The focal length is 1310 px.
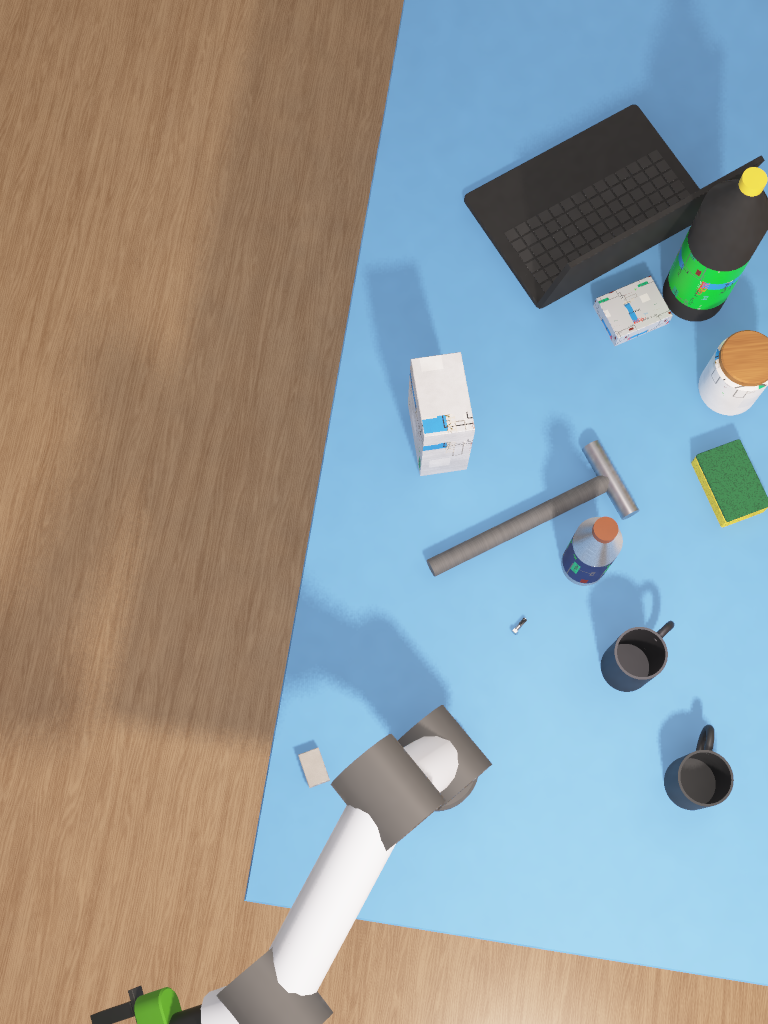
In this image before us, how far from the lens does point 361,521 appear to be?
1.752m

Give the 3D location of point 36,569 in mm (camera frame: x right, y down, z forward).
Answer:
(-630, 104, 2368)

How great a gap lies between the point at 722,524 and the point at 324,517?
531 millimetres

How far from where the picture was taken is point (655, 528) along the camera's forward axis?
1752 mm

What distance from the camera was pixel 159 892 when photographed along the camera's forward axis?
87.16 inches

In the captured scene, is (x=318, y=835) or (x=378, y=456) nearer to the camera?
(x=318, y=835)

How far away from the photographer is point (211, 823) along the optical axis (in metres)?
2.246

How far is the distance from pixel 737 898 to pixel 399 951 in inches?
29.49

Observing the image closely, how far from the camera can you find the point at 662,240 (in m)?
1.860

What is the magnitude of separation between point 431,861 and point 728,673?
1.492 feet

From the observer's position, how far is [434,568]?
1.709 meters

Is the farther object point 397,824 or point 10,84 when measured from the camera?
point 10,84

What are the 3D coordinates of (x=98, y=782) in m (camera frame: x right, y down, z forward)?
(-0.495, 0.469, 2.264)

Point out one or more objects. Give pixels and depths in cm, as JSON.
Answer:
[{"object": "sponge", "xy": [730, 483], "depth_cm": 173.4}]

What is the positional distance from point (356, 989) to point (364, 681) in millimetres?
749

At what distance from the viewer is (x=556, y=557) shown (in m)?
1.740

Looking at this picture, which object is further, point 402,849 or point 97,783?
point 97,783

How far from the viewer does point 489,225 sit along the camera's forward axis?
1862 mm
